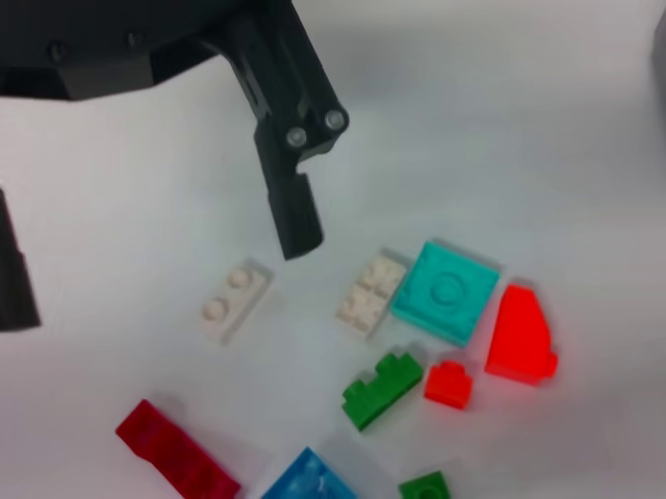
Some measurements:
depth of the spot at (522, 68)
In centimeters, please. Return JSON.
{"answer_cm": 28.9}
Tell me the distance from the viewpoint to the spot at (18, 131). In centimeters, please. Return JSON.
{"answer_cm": 30.0}
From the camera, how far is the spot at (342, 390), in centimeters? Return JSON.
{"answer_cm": 23.9}
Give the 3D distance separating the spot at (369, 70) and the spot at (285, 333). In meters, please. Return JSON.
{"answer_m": 0.132}
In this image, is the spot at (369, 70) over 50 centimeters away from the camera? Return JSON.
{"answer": false}
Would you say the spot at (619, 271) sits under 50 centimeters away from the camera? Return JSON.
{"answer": true}
